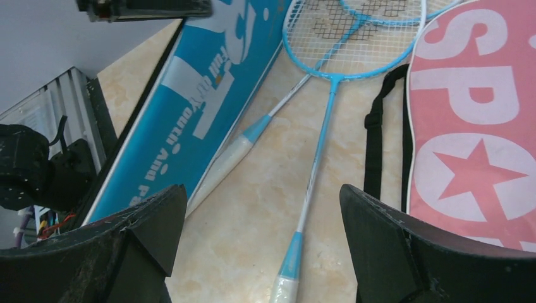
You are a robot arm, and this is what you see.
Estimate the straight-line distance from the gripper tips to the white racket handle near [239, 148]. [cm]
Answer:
Estimated at 22.5 cm.
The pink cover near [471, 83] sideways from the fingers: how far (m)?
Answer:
Roughly 0.232 m right for the pink cover near [471, 83].
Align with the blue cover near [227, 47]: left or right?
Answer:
For the blue cover near [227, 47], it's left.
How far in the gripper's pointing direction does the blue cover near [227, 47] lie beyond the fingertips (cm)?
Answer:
19.5 cm ahead.
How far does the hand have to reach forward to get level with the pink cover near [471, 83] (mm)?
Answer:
174 mm along the approach axis.
